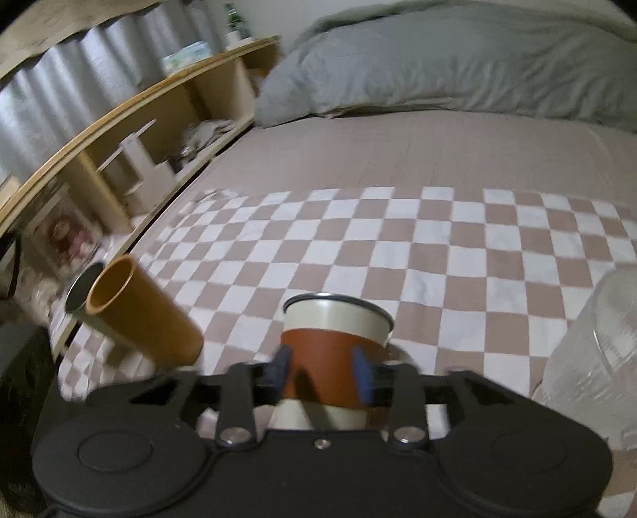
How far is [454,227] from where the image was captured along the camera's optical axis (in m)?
0.308

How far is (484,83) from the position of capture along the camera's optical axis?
0.626 meters

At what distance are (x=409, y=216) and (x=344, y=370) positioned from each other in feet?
0.811

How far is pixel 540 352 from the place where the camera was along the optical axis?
0.191m

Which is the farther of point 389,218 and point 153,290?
point 389,218

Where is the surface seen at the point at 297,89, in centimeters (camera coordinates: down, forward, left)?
(-60.7, 82.2, 9.0)

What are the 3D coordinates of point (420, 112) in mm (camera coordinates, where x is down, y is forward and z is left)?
(-489, 755, -281)

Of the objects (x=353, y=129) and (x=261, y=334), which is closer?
(x=261, y=334)

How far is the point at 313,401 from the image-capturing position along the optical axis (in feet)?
0.449

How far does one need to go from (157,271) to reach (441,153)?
59.9cm

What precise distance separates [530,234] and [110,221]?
0.856m

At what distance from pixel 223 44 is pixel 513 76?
1.303 m

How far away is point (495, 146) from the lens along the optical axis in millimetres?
538

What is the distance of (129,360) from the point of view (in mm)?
316

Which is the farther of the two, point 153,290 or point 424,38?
point 424,38

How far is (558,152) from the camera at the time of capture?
0.468 m

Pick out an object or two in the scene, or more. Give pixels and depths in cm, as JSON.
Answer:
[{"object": "tall mustard tumbler", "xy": [143, 319], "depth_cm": 23.1}]

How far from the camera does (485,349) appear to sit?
0.212 m
